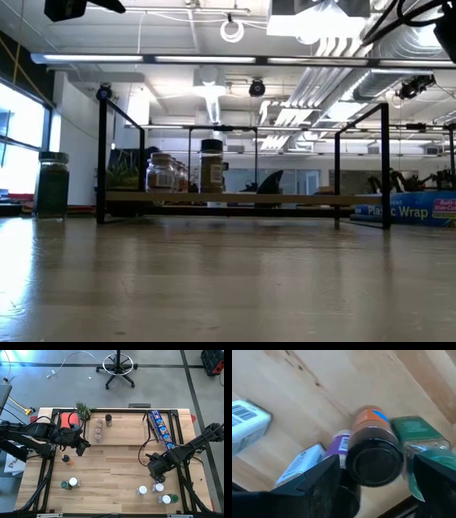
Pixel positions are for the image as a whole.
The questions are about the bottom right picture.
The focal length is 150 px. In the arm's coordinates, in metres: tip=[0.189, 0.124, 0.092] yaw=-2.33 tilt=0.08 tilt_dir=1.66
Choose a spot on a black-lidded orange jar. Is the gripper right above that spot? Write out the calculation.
Black-lidded orange jar: pixel (374, 458)
Spot straight below the gripper: (377, 458)
Error right in the image ≈ -0.002 m
Error up in the image ≈ 0.001 m
Image right, in the arm's axes = (cos(yaw), sin(yaw)) = (cos(-2.33), sin(-2.33)) = (-0.688, -0.725)
Image up, in the arm's axes = (-sin(yaw), cos(yaw)) = (0.725, -0.688)
Move = error right · image right + error up · image up = -0.002 · (-0.688, -0.725) + 0.001 · (0.725, -0.688) = (0.002, 0.001) m
New position = tip + move = (0.189, 0.124) + (0.002, 0.001) = (0.191, 0.125) m
Distance to move = √(0.002² + 0.001²) = 0.002 m
Lined up (within 0.02 m)? 0.002 < 0.02, so yes
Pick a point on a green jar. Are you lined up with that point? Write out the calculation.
Green jar: pixel (416, 434)
Spot straight below the gripper: (377, 458)
Error right in the image ≈ 0.038 m
Error up in the image ≈ 0.002 m
Image right, in the arm's axes = (cos(yaw), sin(yaw)) = (cos(-2.33), sin(-2.33)) = (-0.688, -0.725)
Image up, in the arm's axes = (-sin(yaw), cos(yaw)) = (0.725, -0.688)
Move = error right · image right + error up · image up = 0.038 · (-0.688, -0.725) + 0.002 · (0.725, -0.688) = (-0.025, -0.029) m
New position = tip + move = (0.189, 0.124) + (-0.025, -0.029) = (0.164, 0.095) m
Distance to move = √((-0.025)² + (-0.029)²) = 0.038 m
Lined up (within 0.02 m)? 0.038 ≥ 0.02, so no
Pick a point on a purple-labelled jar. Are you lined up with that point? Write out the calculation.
Purple-labelled jar: pixel (342, 441)
Spot straight below the gripper: (377, 458)
Error right in the image ≈ -0.039 m
Error up in the image ≈ -0.017 m (measured in the arm's xy plane; from this camera angle, the point appears above the landing spot)
Image right, in the arm's axes = (cos(yaw), sin(yaw)) = (cos(-2.33), sin(-2.33)) = (-0.688, -0.725)
Image up, in the arm's axes = (-sin(yaw), cos(yaw)) = (0.725, -0.688)
Move = error right · image right + error up · image up = -0.039 · (-0.688, -0.725) + (-0.017) · (0.725, -0.688) = (0.015, 0.040) m
New position = tip + move = (0.189, 0.124) + (0.015, 0.040) = (0.204, 0.164) m
Distance to move = √(0.015² + 0.040²) = 0.043 m
Lined up (within 0.02 m)? 0.043 ≥ 0.02, so no
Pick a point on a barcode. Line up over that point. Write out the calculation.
Barcode: pixel (240, 412)
Spot straight below the gripper: (377, 458)
Error right in the image ≈ -0.155 m
Error up in the image ≈ 0.015 m
Image right, in the arm's axes = (cos(yaw), sin(yaw)) = (cos(-2.33), sin(-2.33)) = (-0.688, -0.725)
Image up, in the arm's axes = (-sin(yaw), cos(yaw)) = (0.725, -0.688)
Move = error right · image right + error up · image up = -0.155 · (-0.688, -0.725) + 0.015 · (0.725, -0.688) = (0.118, 0.102) m
New position = tip + move = (0.189, 0.124) + (0.118, 0.102) = (0.307, 0.226) m
Distance to move = √(0.118² + 0.102²) = 0.156 m
Lined up to begin with (within 0.02 m)? 0.156 ≥ 0.02, so no
